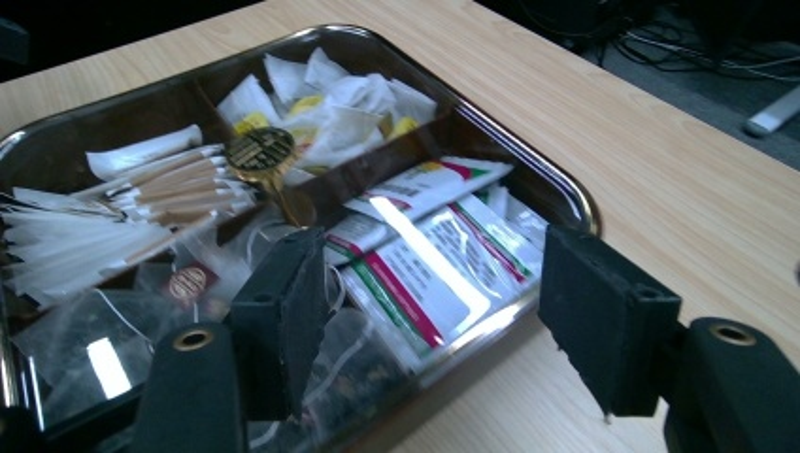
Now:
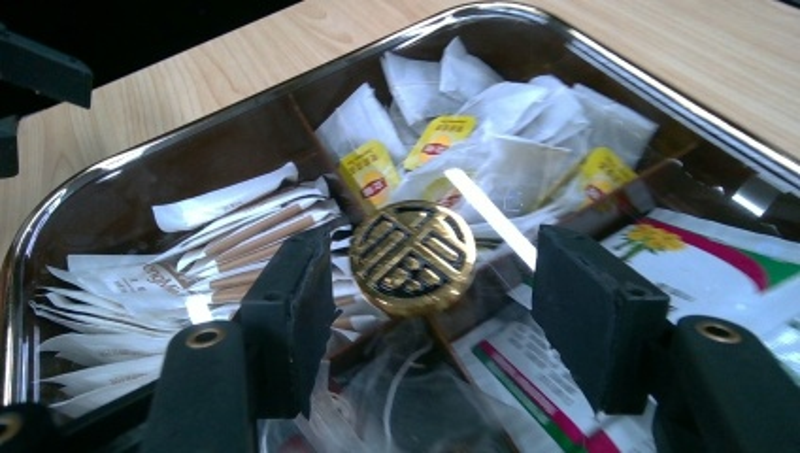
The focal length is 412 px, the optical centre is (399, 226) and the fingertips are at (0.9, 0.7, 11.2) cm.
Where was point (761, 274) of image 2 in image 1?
[468, 175]
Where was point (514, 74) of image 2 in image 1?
[357, 72]
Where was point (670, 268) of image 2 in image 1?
[429, 178]
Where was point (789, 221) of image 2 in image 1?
[494, 154]
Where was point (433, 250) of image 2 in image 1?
[275, 149]
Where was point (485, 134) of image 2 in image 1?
[327, 104]
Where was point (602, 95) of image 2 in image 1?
[408, 85]
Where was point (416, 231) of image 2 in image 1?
[266, 141]
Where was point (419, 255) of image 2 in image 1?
[266, 152]
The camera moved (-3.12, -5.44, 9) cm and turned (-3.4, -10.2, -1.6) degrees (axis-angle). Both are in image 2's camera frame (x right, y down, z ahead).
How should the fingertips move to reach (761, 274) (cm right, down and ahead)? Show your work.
In image 1: (468, 175)
Lens distortion: small
With the camera's turn undone = (468, 175) rotated by (3.4, 10.2, 1.6) degrees = (550, 150)
Shift in x = 550 − 761 = -211 px
Pixels from centre = 550 − 399 = 151 px
Depth = (focal length × move right − pixels from centre × move ahead) ÷ shift = (412 × (-3.12) − 151 × 9) ÷ (-211) = (-1285.44 − 1359) ÷ (-211) = -2644.44 ÷ (-211) = 12.5 cm
Right of the camera = (x − centre x) × depth ÷ focal length = (761 − 399) × 12.5 ÷ 412 = 11.0 cm
Down from the camera = (y − centre y) × depth ÷ focal length = (274 − 226) × 12.5 ÷ 412 = 1.5 cm
From the fingertips = (right, down, depth) − fingertips = (11.0, 1.5, 12.5) − (0.9, 0.7, 11.2) = (10.1, 0.8, 1.3) cm
If I closed now, would that point be between the fingertips? no
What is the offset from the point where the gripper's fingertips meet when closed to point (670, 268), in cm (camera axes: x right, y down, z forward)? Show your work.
In image 1: (429, 178)
Lens distortion: small
With the camera's turn undone = (429, 178) rotated by (3.4, 10.2, 1.6) degrees = (507, 153)
Shift in x = 507 − 670 = -163 px
Pixels from centre = 507 − 399 = 108 px
Depth = (focal length × move right − pixels from centre × move ahead) ÷ shift = (412 × (-3.12) − 108 × 9) ÷ (-163) = (-1285.44 − 972) ÷ (-163) = -2257.44 ÷ (-163) = 13.8 cm
Right of the camera ≈ 9.2 cm
Down from the camera ≈ 1.5 cm
From the fingertips = (right, down, depth) − fingertips = (9.2, 1.5, 13.8) − (0.9, 0.7, 11.2) = (8.3, 0.8, 2.6) cm
If I closed now, would that point be between the fingertips? no
